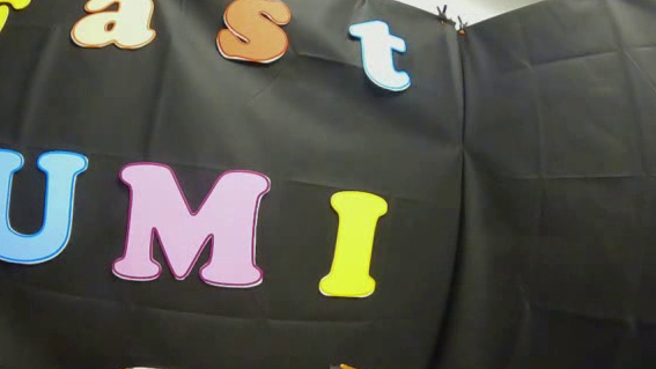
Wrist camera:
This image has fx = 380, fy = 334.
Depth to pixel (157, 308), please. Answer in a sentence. Along the camera's viewing axis, pixel (157, 308) is 0.786 metres out.
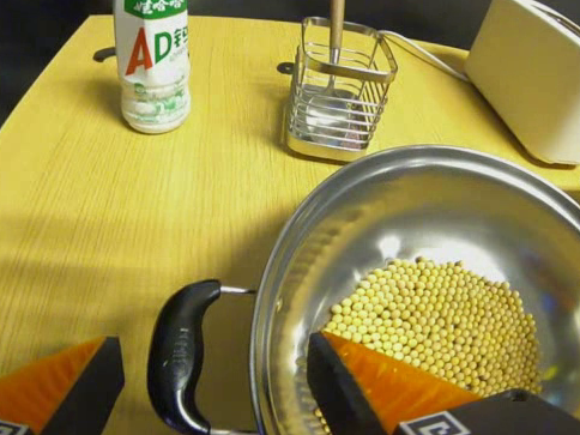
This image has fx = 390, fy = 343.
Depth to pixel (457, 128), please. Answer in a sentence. Along the camera's viewing axis, pixel (457, 128) is 0.402 metres out.
